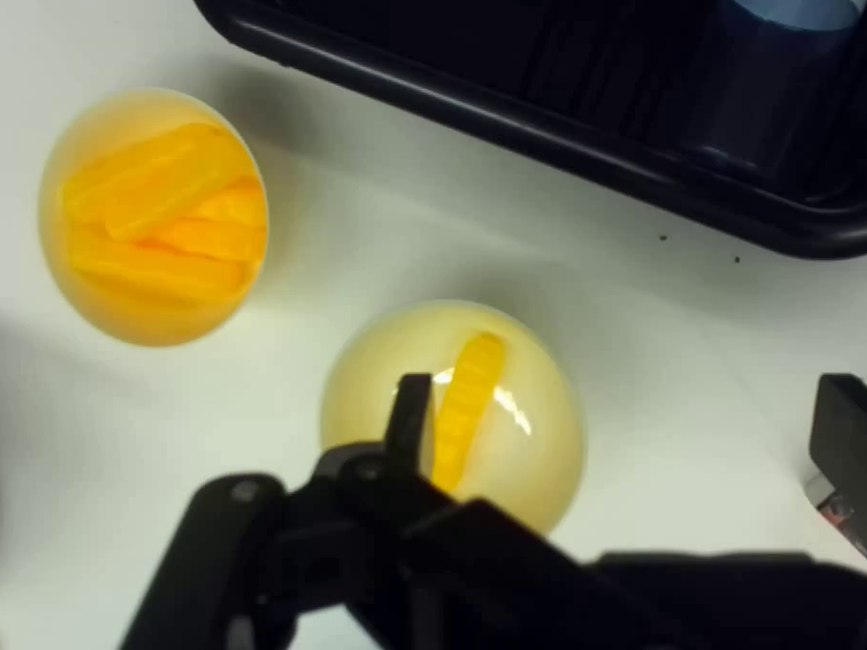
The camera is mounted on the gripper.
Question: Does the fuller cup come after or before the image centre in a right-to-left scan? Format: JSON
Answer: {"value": "after"}

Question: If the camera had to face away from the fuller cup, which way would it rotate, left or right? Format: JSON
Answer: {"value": "right"}

